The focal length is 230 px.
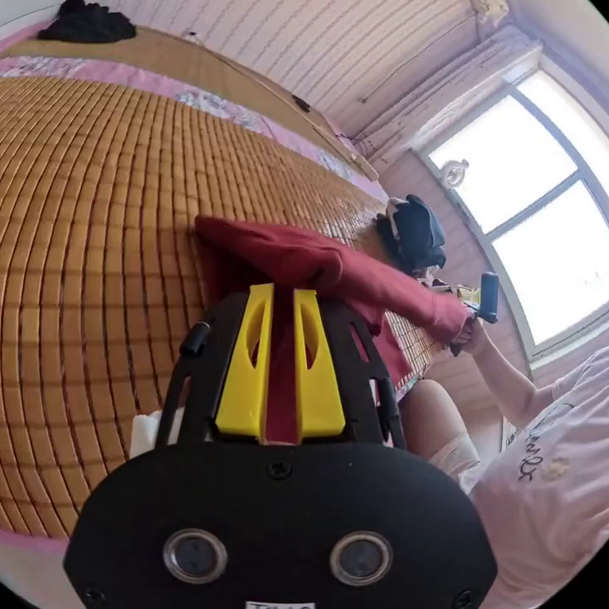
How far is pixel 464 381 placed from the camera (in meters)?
1.409

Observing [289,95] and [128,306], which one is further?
[289,95]

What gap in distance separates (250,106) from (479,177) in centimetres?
174.3

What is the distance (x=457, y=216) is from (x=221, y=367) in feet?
6.175

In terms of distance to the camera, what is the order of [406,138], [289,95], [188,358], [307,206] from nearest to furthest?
1. [188,358]
2. [307,206]
3. [289,95]
4. [406,138]

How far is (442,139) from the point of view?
145.3 cm

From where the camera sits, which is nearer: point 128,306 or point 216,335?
point 216,335

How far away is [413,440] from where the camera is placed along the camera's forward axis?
0.485 meters

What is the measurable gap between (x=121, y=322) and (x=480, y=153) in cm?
228.8

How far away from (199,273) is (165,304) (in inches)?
2.51

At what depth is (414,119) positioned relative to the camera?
1.363 m

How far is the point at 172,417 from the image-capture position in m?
0.061

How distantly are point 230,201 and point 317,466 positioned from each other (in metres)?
0.417

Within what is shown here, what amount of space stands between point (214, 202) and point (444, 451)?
26.57 inches

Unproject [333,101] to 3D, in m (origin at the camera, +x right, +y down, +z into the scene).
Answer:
(0.251, -1.509, 1.348)

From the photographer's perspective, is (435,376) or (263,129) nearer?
(263,129)

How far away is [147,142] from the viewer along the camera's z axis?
0.287 meters

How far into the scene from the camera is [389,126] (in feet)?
4.918

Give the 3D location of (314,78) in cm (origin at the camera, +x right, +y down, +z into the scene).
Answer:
(9.6, -153.3, 113.7)

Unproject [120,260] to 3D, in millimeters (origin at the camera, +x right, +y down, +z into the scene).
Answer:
(-203, -46, 207)

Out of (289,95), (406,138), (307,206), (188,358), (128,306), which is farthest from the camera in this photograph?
(406,138)

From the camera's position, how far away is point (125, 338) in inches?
7.31

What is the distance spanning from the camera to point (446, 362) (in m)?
1.488
